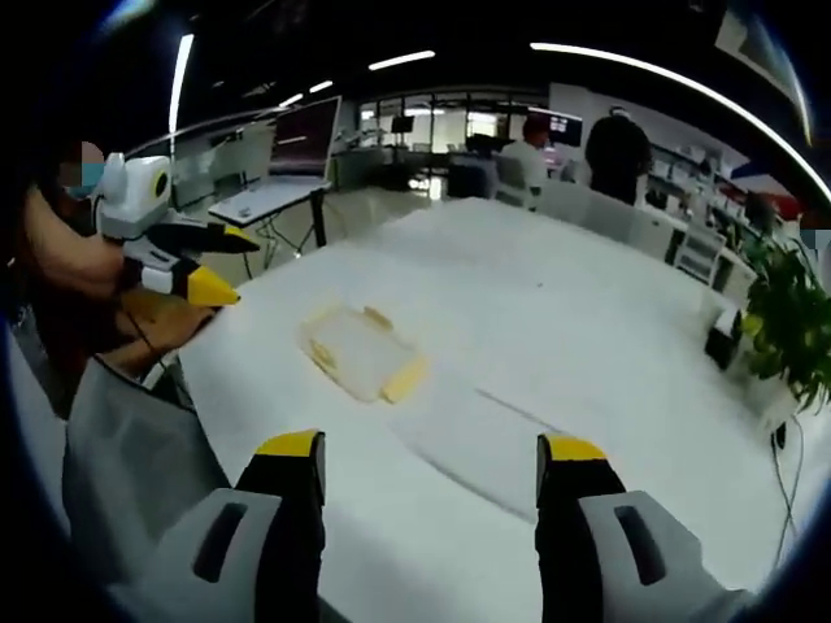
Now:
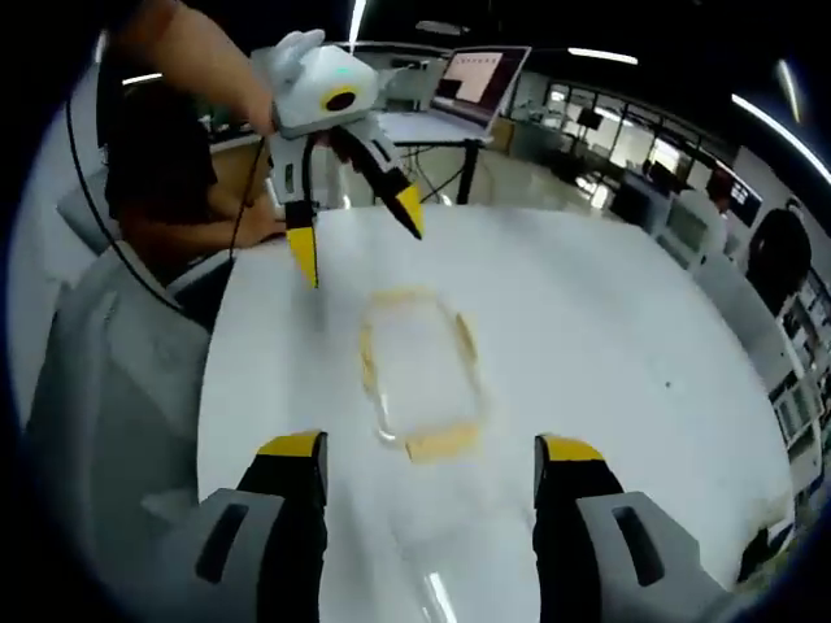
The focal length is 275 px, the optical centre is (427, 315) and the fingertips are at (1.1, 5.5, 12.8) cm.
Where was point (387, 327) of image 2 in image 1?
[327, 333]
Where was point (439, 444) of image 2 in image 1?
[401, 383]
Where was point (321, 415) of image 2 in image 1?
[309, 418]
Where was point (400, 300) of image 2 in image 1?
[325, 319]
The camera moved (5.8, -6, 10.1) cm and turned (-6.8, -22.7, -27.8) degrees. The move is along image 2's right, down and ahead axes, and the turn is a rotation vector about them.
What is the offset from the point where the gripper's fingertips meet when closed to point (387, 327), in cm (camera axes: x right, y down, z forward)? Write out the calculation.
Match in image 1: (327, 333)
Lens distortion: too large to triangulate
Depth by eye ≈ 29.9 cm
Right of the camera = (x - centre x) * depth / focal length = (387 - 427) * 29.9 / 275 = -4.3 cm
Down from the camera = (y - centre y) * depth / focal length = (327 - 315) * 29.9 / 275 = 1.3 cm
From the fingertips = (right, down, depth) - fingertips = (-4.3, 1.3, 29.9) - (1.1, 5.5, 12.8) = (-5.4, -4.2, 17.1) cm
Between the fingers? no
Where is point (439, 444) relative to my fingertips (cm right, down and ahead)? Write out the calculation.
Match in image 1: (401, 383)
Lens distortion: too large to triangulate
Depth by eye ≈ 21.7 cm
Right of the camera ≈ 1.0 cm
Down from the camera ≈ 11.0 cm
From the fingertips = (right, down, depth) - fingertips = (1.0, 11.0, 21.7) - (1.1, 5.5, 12.8) = (-0.1, 5.5, 8.9) cm
Between the fingers? no
